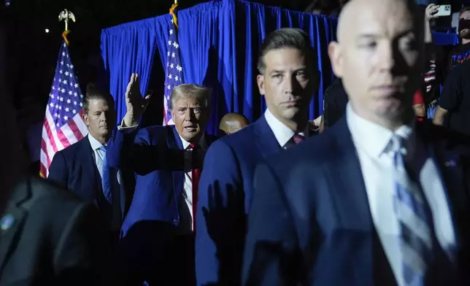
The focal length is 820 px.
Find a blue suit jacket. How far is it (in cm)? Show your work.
Location: (152, 171)
Endpoints: (146, 128), (159, 221)
Span in the image = √((159 - 146)² + (221 - 128)²) = 94 px
True span ≈ 41.2 cm
Distance = focal length · true span / span in the image = 820 · 41.2 / 94 = 359.4 cm
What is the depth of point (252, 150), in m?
2.666
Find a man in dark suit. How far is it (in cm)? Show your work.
Location: (91, 160)
Endpoints: (88, 86), (110, 242)
Span in the image = √((110 - 88)² + (242 - 86)²) = 158 px
True span ≈ 78.4 cm
Distance = focal length · true span / span in the image = 820 · 78.4 / 158 = 406.9 cm
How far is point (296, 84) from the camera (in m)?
2.670
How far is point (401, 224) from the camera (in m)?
2.167
